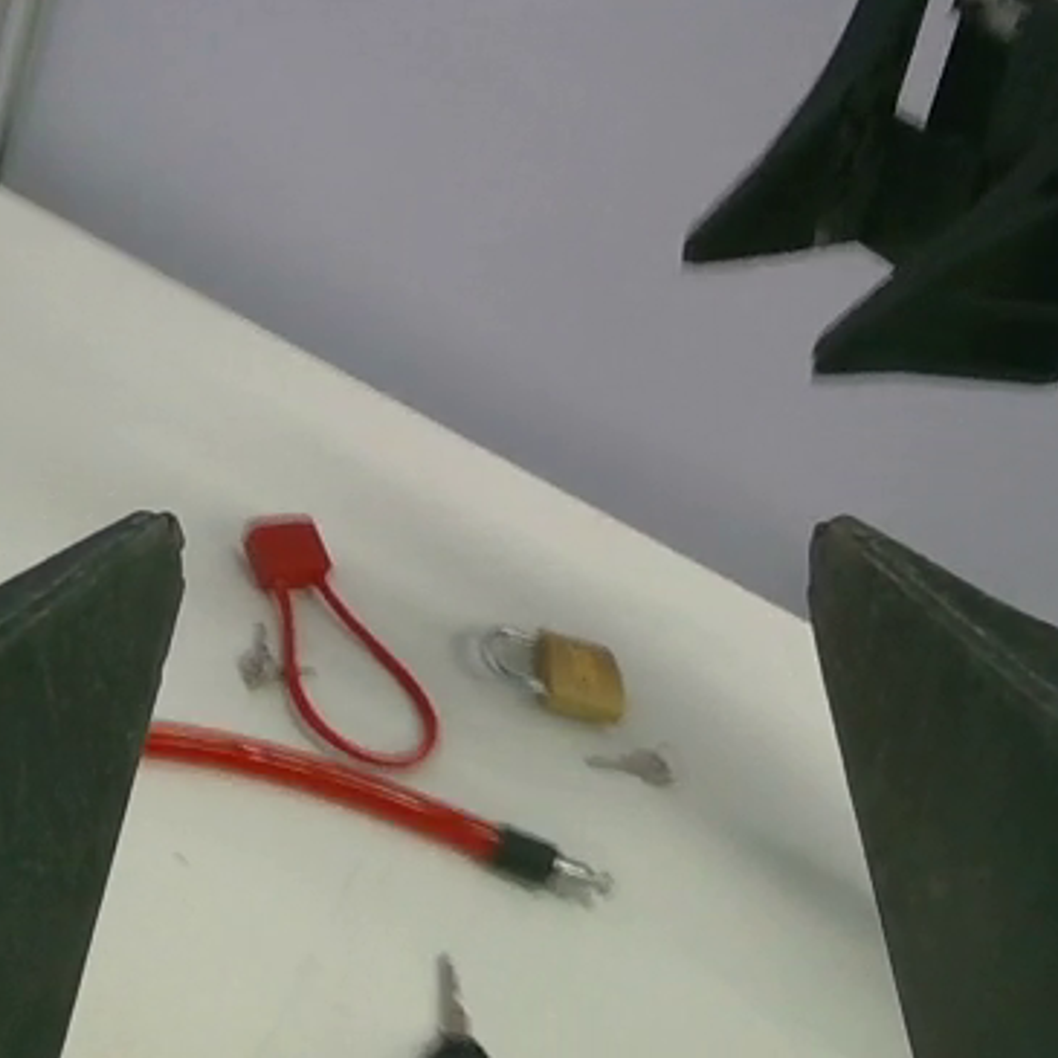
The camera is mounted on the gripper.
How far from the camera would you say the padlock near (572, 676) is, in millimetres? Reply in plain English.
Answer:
The distance from the camera to the padlock near (572, 676) is 533 millimetres.
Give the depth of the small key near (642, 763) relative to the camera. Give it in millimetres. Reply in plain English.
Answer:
The z-distance from the camera to the small key near (642, 763) is 524 millimetres.
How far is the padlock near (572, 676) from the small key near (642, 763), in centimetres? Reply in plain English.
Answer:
Between the padlock near (572, 676) and the small key near (642, 763), the distance is 5.1 centimetres.
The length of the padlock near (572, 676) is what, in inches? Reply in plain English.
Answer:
The object referred to as the padlock near (572, 676) is roughly 2.8 inches long.
